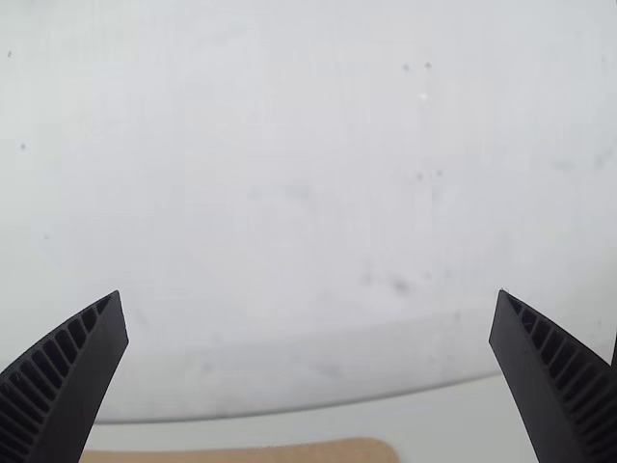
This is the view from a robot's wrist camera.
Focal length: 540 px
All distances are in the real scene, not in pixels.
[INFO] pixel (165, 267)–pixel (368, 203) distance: 31.6 cm
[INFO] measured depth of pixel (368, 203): 74.2 cm
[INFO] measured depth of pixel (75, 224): 74.6 cm
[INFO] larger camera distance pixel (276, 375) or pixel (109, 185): pixel (276, 375)
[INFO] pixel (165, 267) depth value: 77.4 cm
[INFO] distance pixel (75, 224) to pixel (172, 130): 22.0 cm
